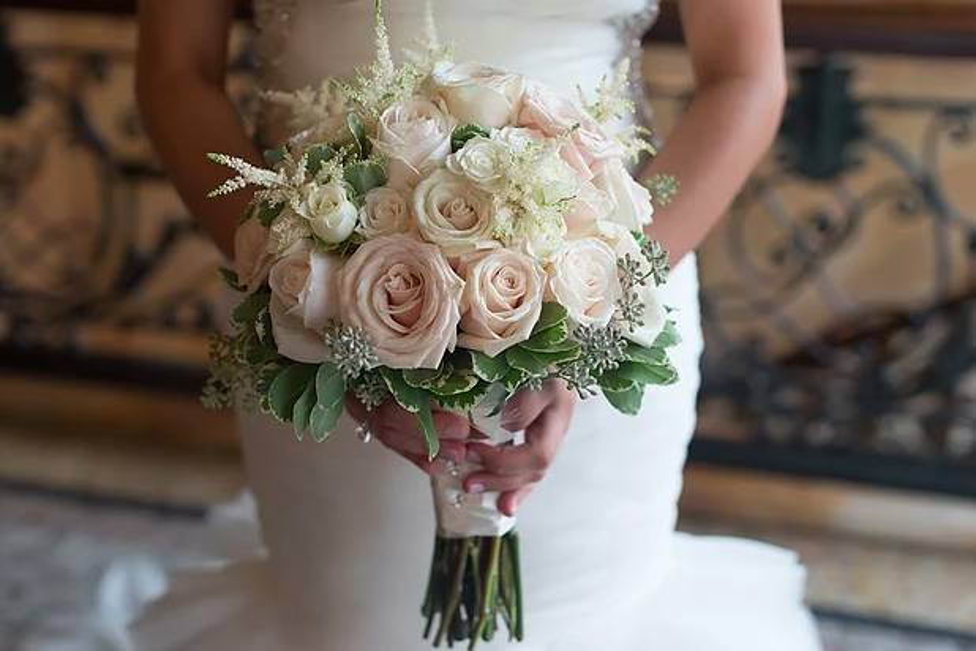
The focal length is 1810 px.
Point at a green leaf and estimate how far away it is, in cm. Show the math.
Location: (327, 400)
Opposite edges: (321, 441), (334, 364)
Apparent span = √((334 - 321)² + (441 - 364)²) = 78 px
Real span ≈ 5.3 cm
Depth = focal length · real span / apparent span = 1810 · 5.3 / 78 = 123.0 cm
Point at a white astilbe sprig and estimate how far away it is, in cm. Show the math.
Location: (245, 176)
Opposite edges: (207, 157), (288, 180)
Apparent span = √((288 - 207)² + (180 - 157)²) = 84 px
Real span ≈ 5.7 cm
Depth = focal length · real span / apparent span = 1810 · 5.7 / 84 = 122.8 cm
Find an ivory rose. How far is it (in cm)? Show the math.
Location: (403, 301)
Opposite edges: (368, 240), (438, 365)
Apparent span = √((438 - 368)² + (365 - 240)²) = 143 px
Real span ≈ 9.4 cm
Depth = focal length · real span / apparent span = 1810 · 9.4 / 143 = 119.0 cm
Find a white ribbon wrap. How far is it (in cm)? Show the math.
Location: (452, 481)
Opposite edges: (460, 536), (496, 387)
Apparent span = √((496 - 460)² + (536 - 387)²) = 153 px
Real span ≈ 11.7 cm
Depth = focal length · real span / apparent span = 1810 · 11.7 / 153 = 138.4 cm
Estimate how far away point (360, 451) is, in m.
1.504
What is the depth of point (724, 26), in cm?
148.2
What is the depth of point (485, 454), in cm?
134.9
